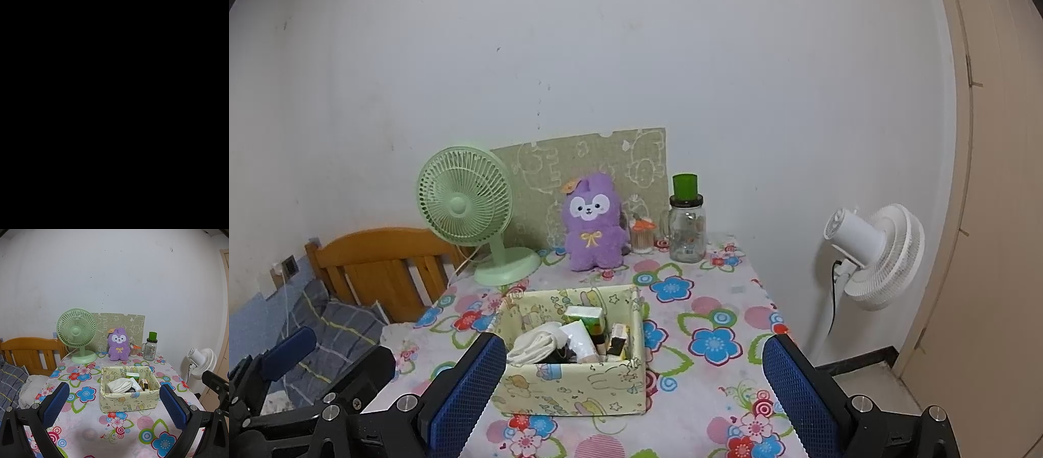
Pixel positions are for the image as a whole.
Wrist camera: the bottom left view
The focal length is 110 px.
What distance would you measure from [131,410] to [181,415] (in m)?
0.312

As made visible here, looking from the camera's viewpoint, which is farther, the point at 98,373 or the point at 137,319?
the point at 137,319

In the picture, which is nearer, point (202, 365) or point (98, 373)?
point (98, 373)

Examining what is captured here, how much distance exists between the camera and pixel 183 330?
0.792 metres

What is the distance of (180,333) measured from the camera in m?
0.799

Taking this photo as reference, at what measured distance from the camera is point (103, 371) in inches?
16.18

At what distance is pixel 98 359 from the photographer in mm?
700

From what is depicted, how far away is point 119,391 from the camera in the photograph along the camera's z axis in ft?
1.040

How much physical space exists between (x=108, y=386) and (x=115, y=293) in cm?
59.6

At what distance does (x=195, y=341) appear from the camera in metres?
0.830

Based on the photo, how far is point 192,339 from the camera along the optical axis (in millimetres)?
821

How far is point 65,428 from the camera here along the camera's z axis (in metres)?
0.232

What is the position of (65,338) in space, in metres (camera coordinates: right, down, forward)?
(-0.264, -0.030, 0.539)

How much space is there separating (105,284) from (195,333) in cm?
87.7

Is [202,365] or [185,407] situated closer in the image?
[185,407]

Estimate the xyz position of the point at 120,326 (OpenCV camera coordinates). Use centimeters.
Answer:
(4.6, -12.5, 76.7)

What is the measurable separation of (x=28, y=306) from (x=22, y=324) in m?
0.176
